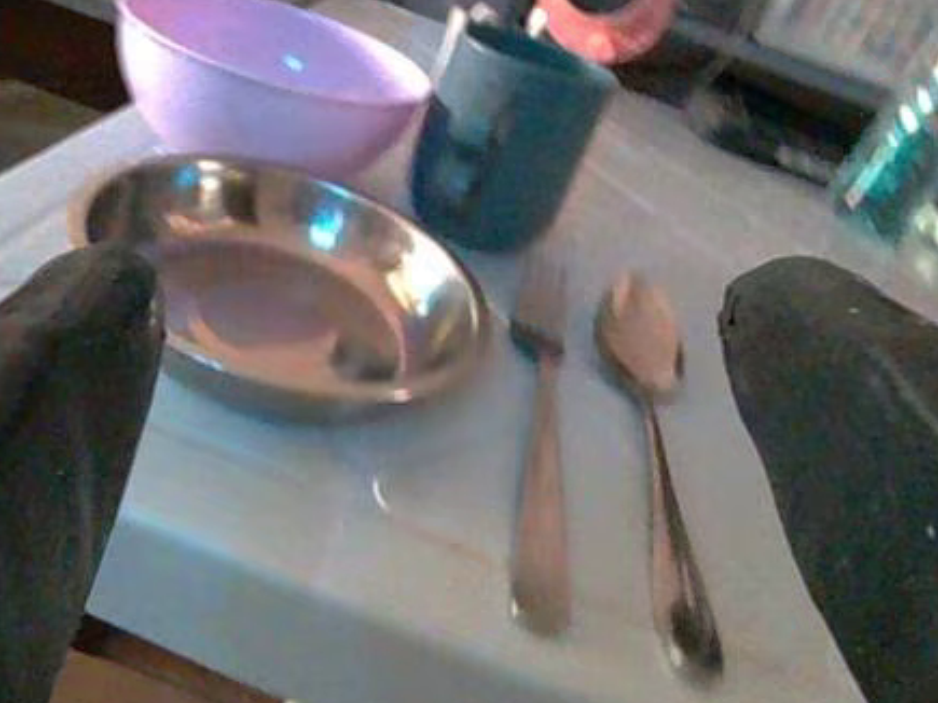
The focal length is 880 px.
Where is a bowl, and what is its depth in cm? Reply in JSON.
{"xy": [231, 72], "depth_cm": 32.2}
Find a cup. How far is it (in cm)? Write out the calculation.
Position in the image: (514, 111)
Edges: (430, 110), (573, 175)
Size in pixels = √((573 - 430)² + (175 - 110)²) = 157 px
Actual size ≈ 6.9 cm
Depth = focal length · actual size / size in pixels = 880 · 6.9 / 157 = 38.7 cm
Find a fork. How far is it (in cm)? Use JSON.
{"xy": [538, 320], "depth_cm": 35.6}
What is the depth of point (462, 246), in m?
0.40
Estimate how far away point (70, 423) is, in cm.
7.4
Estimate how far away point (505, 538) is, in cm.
24.2
